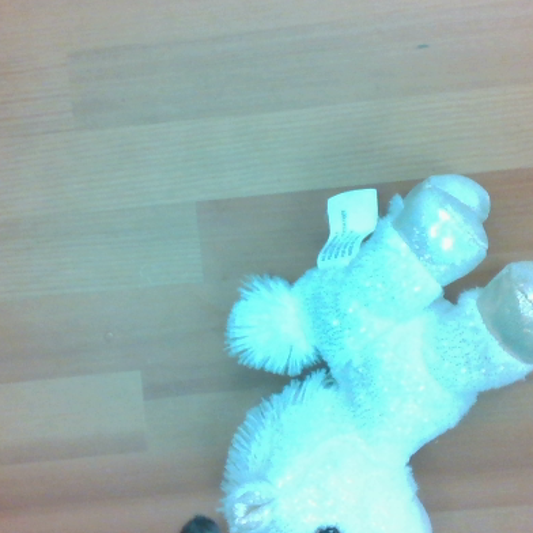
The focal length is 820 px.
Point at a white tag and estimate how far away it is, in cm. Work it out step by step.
Pixel: (347, 225)
Endpoints: (343, 263), (356, 190)
Span in pixels = √((356 − 343)² + (263 − 190)²) = 74 px
True span ≈ 3.8 cm
Depth = focal length × true span / span in pixels = 820 × 3.8 / 74 = 42.1 cm
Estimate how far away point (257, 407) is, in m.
0.421
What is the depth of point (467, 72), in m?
0.444
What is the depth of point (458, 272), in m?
0.376
